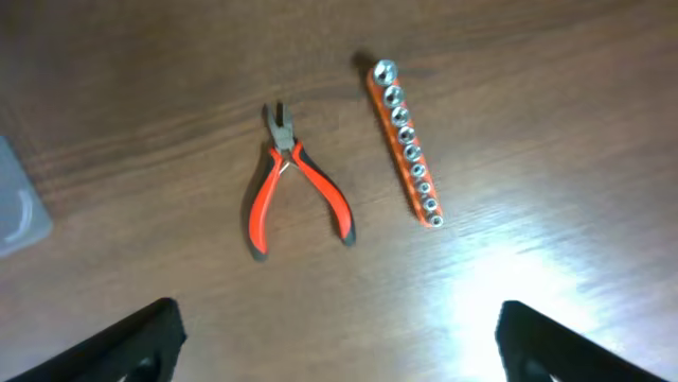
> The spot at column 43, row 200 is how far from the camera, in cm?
Approximately 25 cm.
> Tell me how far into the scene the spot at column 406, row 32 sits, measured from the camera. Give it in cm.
Approximately 25 cm.
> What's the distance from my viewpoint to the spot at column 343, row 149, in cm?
Approximately 25 cm.
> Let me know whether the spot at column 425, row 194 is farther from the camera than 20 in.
No.
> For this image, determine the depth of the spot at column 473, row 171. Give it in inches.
Approximately 10 in.
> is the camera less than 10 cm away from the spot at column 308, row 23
No.
